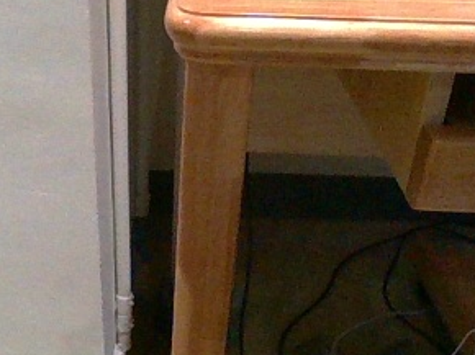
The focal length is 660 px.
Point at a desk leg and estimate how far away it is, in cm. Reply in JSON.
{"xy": [217, 90], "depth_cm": 36.2}
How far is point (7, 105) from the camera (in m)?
0.708
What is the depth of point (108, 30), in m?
0.701
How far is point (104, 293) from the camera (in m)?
0.846
